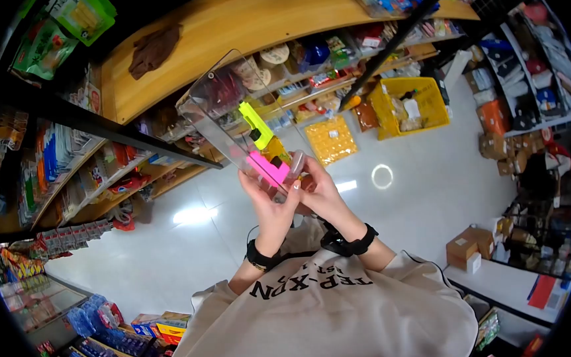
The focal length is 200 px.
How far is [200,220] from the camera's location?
1.269 meters

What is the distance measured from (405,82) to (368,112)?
0.373 m

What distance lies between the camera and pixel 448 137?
116.3 centimetres

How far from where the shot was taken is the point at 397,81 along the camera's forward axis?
43.15 inches

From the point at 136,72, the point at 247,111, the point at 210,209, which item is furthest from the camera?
the point at 210,209

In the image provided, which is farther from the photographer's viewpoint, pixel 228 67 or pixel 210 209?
pixel 210 209

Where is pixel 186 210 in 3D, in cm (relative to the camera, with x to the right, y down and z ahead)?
(-67.2, 22.6, 126.2)

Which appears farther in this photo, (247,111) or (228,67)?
(228,67)

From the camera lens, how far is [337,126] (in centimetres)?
126.3

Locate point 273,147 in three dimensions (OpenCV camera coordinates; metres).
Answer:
(-0.018, -0.049, 0.319)

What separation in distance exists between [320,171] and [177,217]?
1296 mm

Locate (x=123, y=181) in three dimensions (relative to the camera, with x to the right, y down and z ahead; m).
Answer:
(-0.665, 0.024, 0.640)

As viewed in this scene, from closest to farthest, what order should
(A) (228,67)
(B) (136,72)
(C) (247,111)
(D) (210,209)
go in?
1. (C) (247,111)
2. (B) (136,72)
3. (A) (228,67)
4. (D) (210,209)

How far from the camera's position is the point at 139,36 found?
336 millimetres

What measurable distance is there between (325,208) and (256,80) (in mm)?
425

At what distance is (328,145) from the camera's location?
4.147 feet

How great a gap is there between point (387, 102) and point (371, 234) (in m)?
1.064

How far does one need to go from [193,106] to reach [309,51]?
14.66 inches

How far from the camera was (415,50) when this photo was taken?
0.823 metres

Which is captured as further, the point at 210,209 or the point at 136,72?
the point at 210,209

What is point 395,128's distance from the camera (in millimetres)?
1088

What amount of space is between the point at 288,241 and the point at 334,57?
1.844ft

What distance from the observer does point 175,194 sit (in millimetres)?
1204
